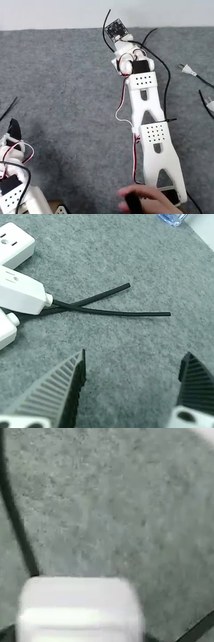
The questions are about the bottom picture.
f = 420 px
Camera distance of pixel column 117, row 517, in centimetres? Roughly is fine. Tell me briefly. The z-distance from the camera to pixel column 117, row 517 is 19 centimetres.
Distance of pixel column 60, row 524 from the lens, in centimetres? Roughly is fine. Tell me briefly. Measured from the camera, pixel column 60, row 524 is 18 centimetres away.
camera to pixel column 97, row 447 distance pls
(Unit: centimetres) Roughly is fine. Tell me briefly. The z-distance from the camera to pixel column 97, row 447 is 20 centimetres.
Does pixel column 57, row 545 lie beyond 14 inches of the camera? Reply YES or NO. NO
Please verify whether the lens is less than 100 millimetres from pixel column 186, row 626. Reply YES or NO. NO
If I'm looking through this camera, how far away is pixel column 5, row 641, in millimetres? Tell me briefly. The distance between the lens and pixel column 5, row 641 is 117 millimetres.
